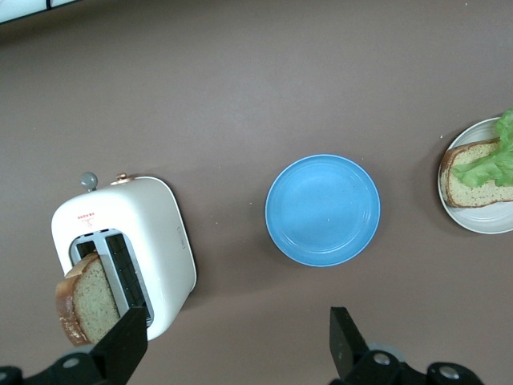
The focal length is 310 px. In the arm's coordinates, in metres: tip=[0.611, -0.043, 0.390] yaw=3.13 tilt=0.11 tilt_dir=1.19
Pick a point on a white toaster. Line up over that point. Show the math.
White toaster: at (129, 220)
Going straight down, the gripper lands at: (261, 188)
Error right in the picture ≈ -0.170 m
Error up in the picture ≈ -0.014 m
Picture right, in the arm's axes = (cos(yaw), sin(yaw)) = (cos(3.13), sin(3.13)) = (-1.000, 0.012)
Picture up, in the arm's axes = (-sin(yaw), cos(yaw)) = (-0.012, -1.000)
Move = error right × picture right + error up × picture up = -0.170 × (-1.000, 0.012) + (-0.014) × (-0.012, -1.000) = (0.170, 0.012) m
New position = tip + move = (0.611, -0.043) + (0.170, 0.012) = (0.781, -0.031) m
Length of the move = √(0.170² + 0.012²) = 0.170 m
Lined up before the move (within 0.02 m)? 0.170 ≥ 0.02, so no
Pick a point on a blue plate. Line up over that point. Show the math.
Blue plate: at (323, 200)
Going straight down, the gripper lands at: (261, 188)
Error right in the picture ≈ 0.109 m
Error up in the picture ≈ -0.021 m
Picture right, in the arm's axes = (cos(yaw), sin(yaw)) = (cos(3.13), sin(3.13)) = (-1.000, 0.012)
Picture up, in the arm's axes = (-sin(yaw), cos(yaw)) = (-0.012, -1.000)
Move = error right × picture right + error up × picture up = 0.109 × (-1.000, 0.012) + (-0.021) × (-0.012, -1.000) = (-0.109, 0.022) m
New position = tip + move = (0.611, -0.043) + (-0.109, 0.022) = (0.502, -0.021) m
Length of the move = √((-0.109)² + 0.022²) = 0.111 m
Lined up before the move (within 0.02 m)? 0.111 ≥ 0.02, so no
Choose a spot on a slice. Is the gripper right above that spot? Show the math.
Slice: at (86, 304)
Going straight down, the gripper lands at: (261, 188)
Error right in the picture ≈ -0.209 m
Error up in the picture ≈ -0.104 m
Picture right, in the arm's axes = (cos(yaw), sin(yaw)) = (cos(3.13), sin(3.13)) = (-1.000, 0.012)
Picture up, in the arm's axes = (-sin(yaw), cos(yaw)) = (-0.012, -1.000)
Move = error right × picture right + error up × picture up = -0.209 × (-1.000, 0.012) + (-0.104) × (-0.012, -1.000) = (0.210, 0.101) m
New position = tip + move = (0.611, -0.043) + (0.210, 0.101) = (0.821, 0.058) m
Length of the move = √(0.210² + 0.101²) = 0.233 m
Lined up (within 0.02 m)? 0.233 ≥ 0.02, so no
